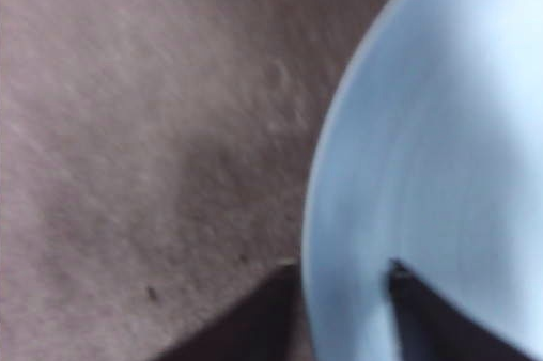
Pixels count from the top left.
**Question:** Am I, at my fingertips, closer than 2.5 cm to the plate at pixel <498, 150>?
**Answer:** no

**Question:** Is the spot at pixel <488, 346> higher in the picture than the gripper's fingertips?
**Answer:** no

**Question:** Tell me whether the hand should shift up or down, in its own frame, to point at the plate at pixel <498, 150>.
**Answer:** up

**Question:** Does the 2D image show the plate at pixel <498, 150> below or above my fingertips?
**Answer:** above

